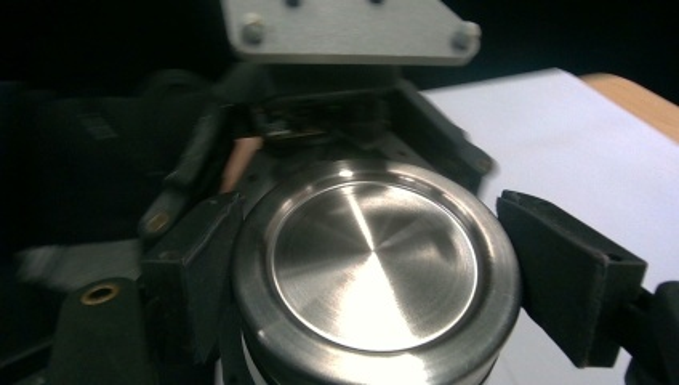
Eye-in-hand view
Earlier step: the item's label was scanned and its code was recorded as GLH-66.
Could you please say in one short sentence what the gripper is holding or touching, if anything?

It appears to be holding a round object with a shiny, brushed-metal top.

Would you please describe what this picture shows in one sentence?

A close-up view from a gripper camera shows a round, shiny metallic object between two dark fingers, with a white sheet-like surface to the right and a dark background.

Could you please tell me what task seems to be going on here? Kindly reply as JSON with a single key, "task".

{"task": "grasping or holding a round metallic object with the gripper"}

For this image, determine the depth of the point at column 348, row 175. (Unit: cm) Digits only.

9.0

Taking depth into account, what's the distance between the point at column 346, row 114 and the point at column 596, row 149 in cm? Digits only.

39.4

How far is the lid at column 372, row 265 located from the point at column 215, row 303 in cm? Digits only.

3.5

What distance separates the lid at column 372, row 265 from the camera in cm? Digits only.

7.6

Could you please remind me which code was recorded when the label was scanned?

The code was GLH-66.

